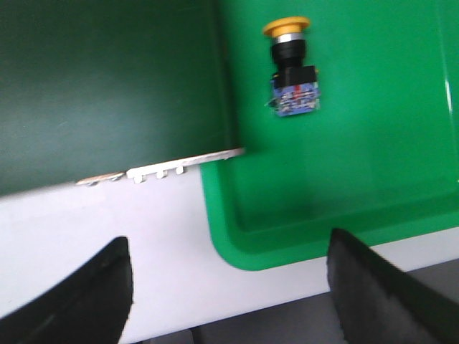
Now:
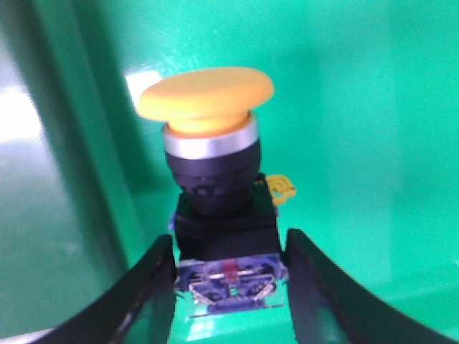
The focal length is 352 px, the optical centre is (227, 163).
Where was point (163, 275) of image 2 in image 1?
on the gripper
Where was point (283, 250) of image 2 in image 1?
on the gripper
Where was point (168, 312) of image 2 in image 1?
on the gripper
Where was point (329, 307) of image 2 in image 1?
on the gripper
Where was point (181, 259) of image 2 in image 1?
on the gripper
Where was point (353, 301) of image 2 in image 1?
on the gripper
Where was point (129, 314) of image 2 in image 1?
on the gripper
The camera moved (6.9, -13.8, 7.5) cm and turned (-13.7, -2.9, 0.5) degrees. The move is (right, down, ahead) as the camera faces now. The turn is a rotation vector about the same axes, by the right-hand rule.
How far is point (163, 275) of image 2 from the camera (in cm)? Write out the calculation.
Same point in image 1: it moves with the camera, so can't triangulate
Depth ≈ 8.6 cm
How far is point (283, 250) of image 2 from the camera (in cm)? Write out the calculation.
Same point in image 1: it moves with the camera, so can't triangulate
Depth ≈ 9.8 cm
